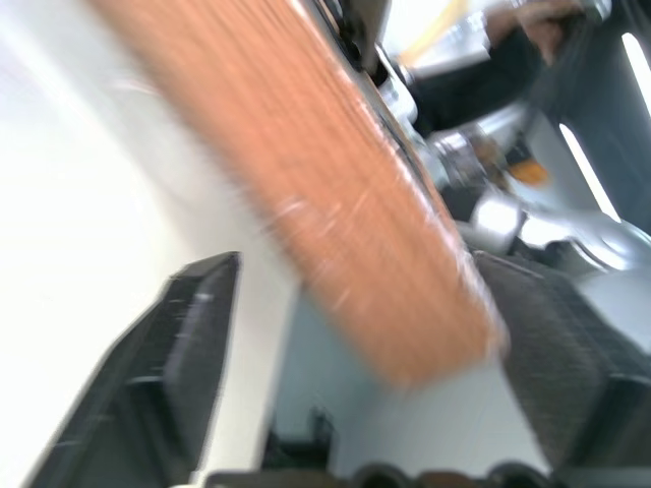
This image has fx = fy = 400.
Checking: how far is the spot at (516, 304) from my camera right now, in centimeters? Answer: Approximately 8 centimeters.
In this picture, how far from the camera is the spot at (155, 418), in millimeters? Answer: Its depth is about 63 millimeters.
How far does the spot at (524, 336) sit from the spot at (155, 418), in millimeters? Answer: Around 70 millimeters, point to point.
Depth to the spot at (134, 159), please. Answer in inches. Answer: The spot at (134, 159) sits about 10 inches away.
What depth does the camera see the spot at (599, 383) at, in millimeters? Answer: Looks like 61 millimeters.
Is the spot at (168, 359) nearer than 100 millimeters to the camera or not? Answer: yes
